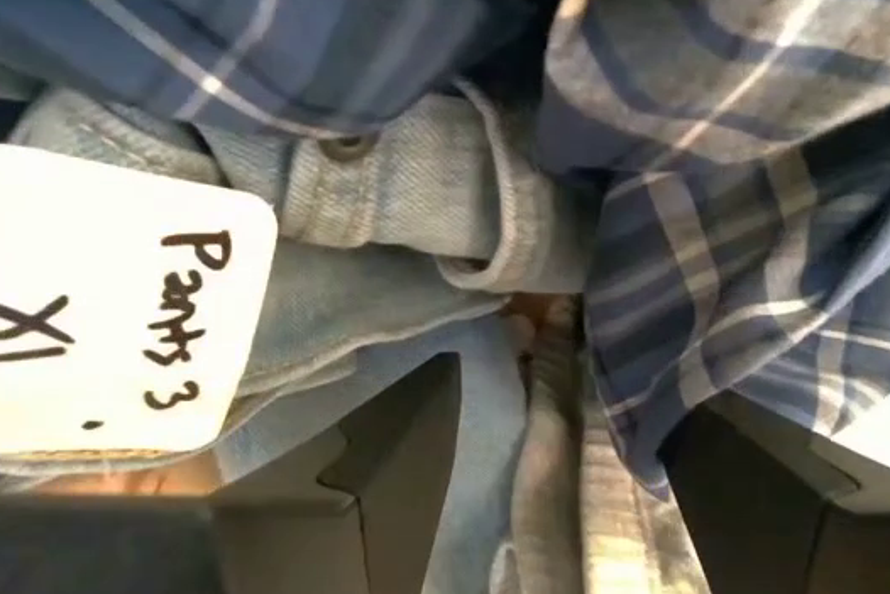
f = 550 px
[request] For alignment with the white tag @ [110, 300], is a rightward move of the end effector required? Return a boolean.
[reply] false
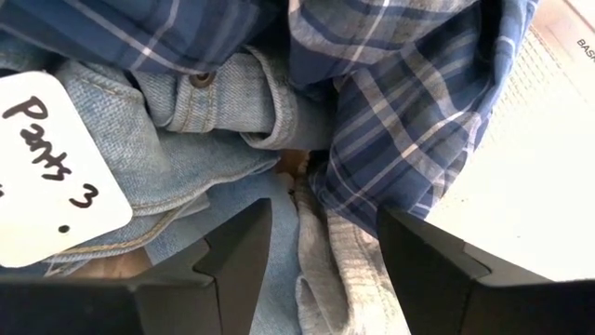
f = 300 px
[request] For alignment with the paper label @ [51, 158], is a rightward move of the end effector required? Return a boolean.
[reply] false
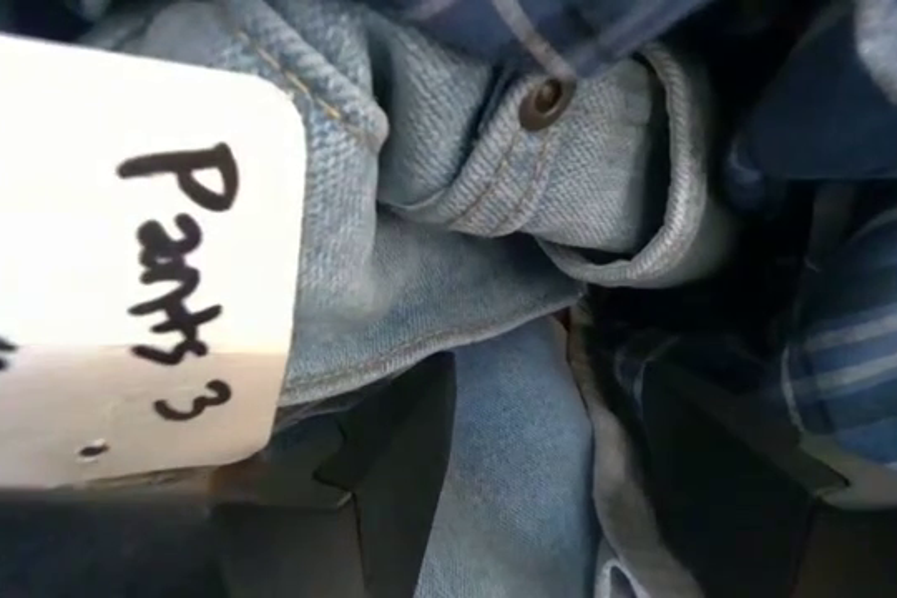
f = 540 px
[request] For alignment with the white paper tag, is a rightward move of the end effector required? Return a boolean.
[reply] false
